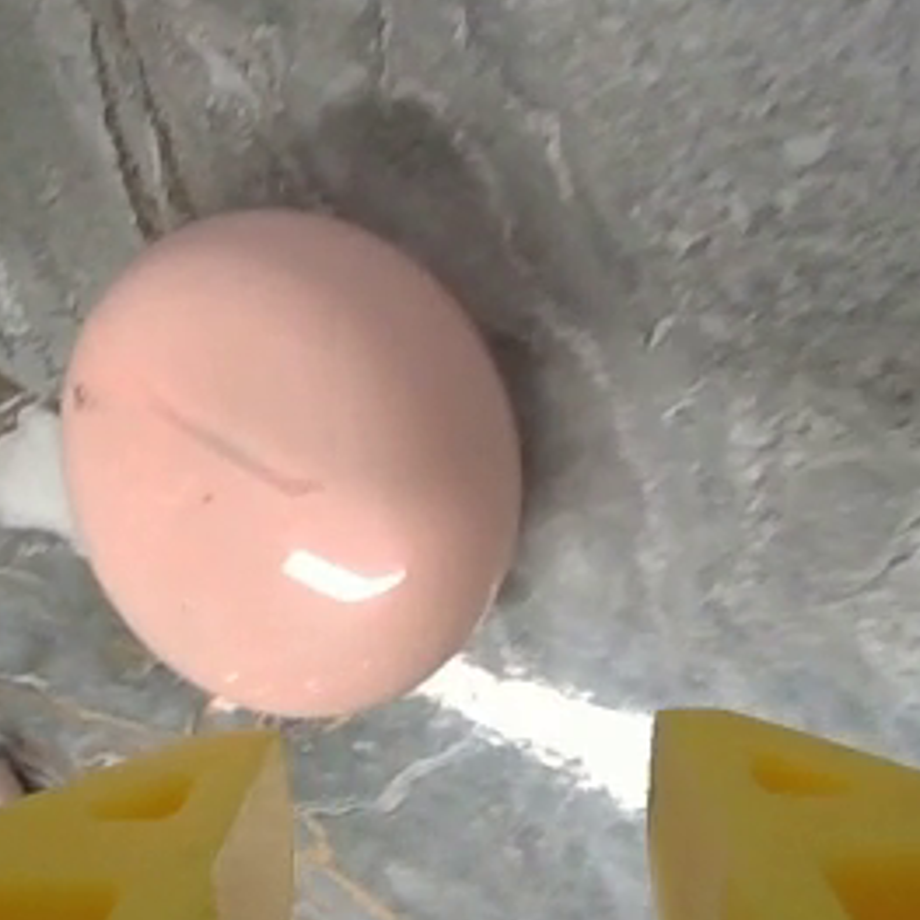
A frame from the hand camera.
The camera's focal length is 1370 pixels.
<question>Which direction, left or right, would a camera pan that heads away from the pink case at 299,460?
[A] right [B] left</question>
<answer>[A] right</answer>
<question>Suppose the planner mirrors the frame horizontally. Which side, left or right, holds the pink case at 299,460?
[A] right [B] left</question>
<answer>[A] right</answer>
